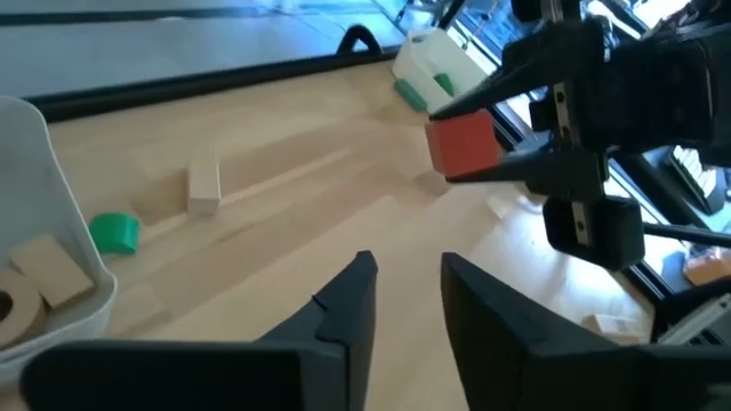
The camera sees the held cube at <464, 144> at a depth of 0.198 m.
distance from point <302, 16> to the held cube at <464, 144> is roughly 2.600 m
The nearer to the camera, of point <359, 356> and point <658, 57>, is point <359, 356>.
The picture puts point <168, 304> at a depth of 0.329 m.
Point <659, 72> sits 0.185 m from the camera.
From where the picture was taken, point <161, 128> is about 0.425 m away.
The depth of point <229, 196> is 0.418 m.
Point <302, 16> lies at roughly 2.429 m from the camera.
